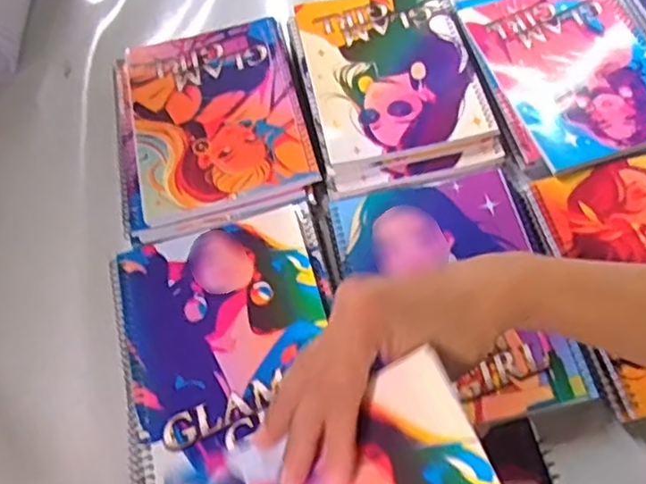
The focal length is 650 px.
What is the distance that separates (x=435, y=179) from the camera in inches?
21.34

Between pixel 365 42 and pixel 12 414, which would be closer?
pixel 12 414

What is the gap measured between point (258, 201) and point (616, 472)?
0.34m

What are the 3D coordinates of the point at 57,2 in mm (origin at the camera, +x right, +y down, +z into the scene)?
(-288, -262, 715)

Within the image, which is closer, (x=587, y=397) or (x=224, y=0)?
(x=587, y=397)

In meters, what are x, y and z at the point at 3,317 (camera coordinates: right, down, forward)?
(-0.256, 0.060, 0.540)

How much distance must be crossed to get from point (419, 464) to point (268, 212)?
291 millimetres

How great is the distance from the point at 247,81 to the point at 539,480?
420mm

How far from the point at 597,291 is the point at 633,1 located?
17.62 inches

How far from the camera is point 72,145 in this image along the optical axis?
2.017 feet

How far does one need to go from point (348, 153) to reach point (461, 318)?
27.9cm

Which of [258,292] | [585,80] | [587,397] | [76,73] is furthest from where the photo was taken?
[76,73]

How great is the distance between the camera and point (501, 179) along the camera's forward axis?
530 mm

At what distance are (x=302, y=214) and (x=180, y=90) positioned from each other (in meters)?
0.17

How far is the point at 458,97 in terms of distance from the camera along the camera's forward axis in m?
0.56

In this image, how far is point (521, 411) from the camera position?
0.44m

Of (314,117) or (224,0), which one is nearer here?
(314,117)

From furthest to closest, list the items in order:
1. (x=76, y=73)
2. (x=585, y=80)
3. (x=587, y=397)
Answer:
(x=76, y=73)
(x=585, y=80)
(x=587, y=397)

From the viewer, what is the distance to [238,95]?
0.59 m

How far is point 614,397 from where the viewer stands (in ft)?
1.48

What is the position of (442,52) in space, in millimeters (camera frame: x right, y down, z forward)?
(111, -176, 587)

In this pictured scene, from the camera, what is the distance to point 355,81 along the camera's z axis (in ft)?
1.90

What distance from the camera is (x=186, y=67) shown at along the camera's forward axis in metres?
0.61
